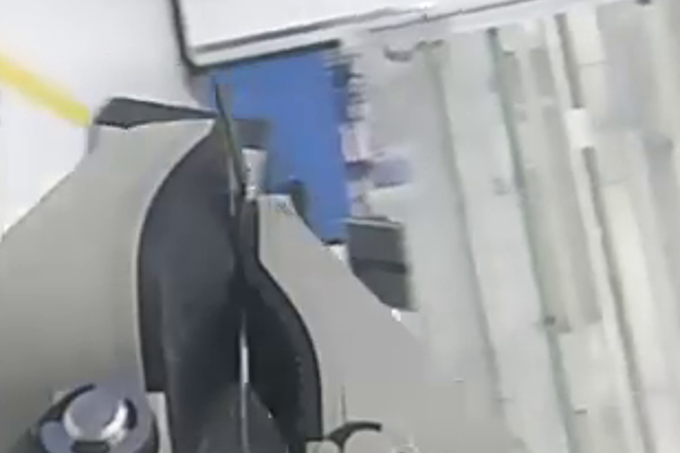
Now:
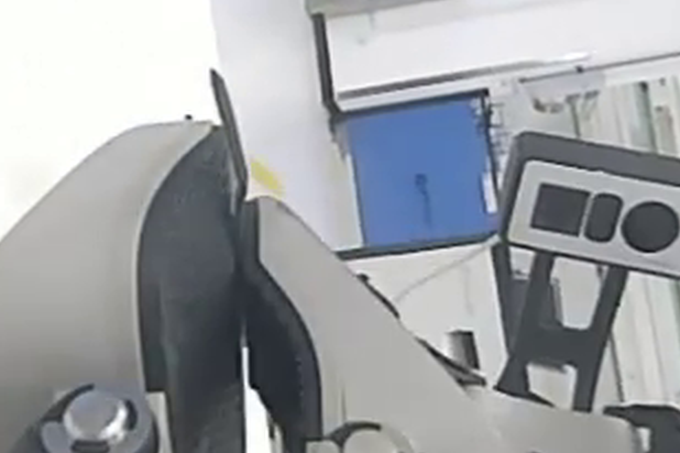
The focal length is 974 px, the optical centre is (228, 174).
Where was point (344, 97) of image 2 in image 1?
[200, 51]
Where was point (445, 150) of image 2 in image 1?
[299, 102]
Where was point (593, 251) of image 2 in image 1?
moved
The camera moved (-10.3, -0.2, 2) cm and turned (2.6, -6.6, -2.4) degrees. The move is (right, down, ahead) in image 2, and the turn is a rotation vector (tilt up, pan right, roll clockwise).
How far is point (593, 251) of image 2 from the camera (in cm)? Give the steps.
Match in image 1: it moved, so can't triangulate
Depth ~ 31.4 cm
